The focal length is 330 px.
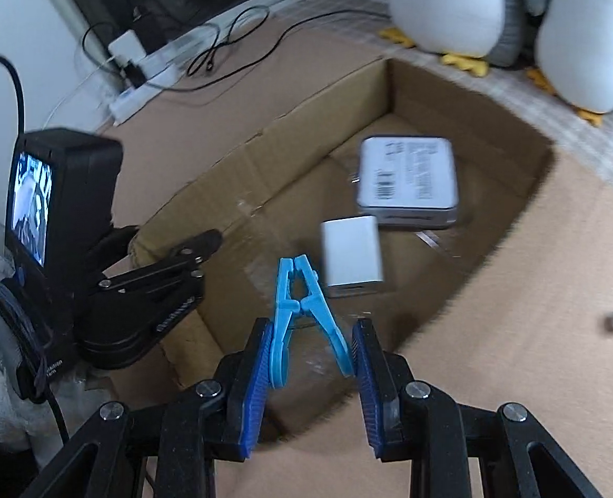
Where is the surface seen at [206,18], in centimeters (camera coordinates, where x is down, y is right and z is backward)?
(-43.3, -19.2, -47.7)

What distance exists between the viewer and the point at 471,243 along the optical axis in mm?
209

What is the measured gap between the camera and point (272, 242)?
248mm

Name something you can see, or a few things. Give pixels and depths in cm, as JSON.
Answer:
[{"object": "case", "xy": [407, 181], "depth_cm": 21.2}, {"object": "white block", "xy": [352, 254], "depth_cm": 20.4}, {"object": "box", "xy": [257, 172], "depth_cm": 24.6}, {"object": "blue clothes peg", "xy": [297, 305], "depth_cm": 12.1}]

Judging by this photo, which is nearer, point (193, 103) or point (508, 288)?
point (508, 288)

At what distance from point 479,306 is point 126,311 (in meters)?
0.21

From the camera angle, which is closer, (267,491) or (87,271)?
(87,271)

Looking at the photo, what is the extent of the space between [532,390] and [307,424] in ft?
0.49

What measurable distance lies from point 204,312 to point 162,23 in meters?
0.52

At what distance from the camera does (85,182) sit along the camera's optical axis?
0.340ft

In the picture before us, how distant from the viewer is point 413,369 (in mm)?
188

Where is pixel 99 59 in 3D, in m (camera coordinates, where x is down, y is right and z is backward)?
(-0.292, -0.325, -0.365)

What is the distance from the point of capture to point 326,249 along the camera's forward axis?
8.23 inches

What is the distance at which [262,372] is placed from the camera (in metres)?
0.10

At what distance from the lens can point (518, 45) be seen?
0.26m

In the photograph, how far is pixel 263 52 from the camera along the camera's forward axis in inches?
16.08

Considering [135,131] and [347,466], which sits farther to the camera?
[135,131]

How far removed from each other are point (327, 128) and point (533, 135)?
0.539 feet
